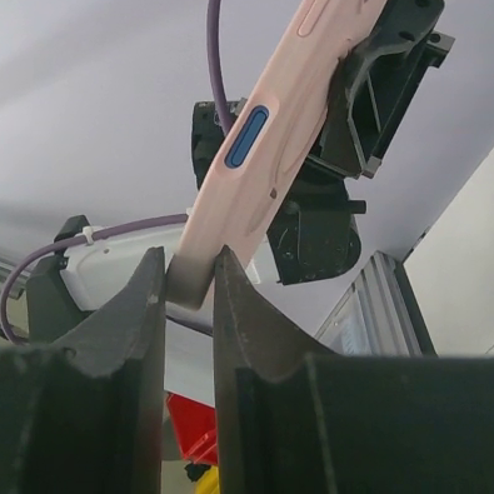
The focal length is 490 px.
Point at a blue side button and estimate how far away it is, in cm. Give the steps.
Pixel: (247, 135)
Opposite edges: (229, 167), (263, 107)
Size in the image = √((263 - 229)² + (167 - 107)²) = 69 px
Physical size ≈ 2.0 cm
Depth = focal length · physical size / size in the image = 490 · 2.0 / 69 = 14.2 cm
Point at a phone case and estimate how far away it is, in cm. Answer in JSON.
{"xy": [294, 106], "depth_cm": 15.1}
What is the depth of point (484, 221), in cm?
54.3
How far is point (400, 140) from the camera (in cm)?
66.5
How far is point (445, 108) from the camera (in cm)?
63.4
